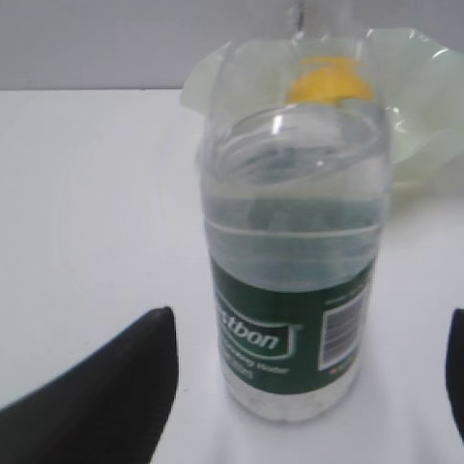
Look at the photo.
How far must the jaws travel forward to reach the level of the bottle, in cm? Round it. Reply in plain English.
For the fingertips to be even with the bottle, the arm must advance 3cm.

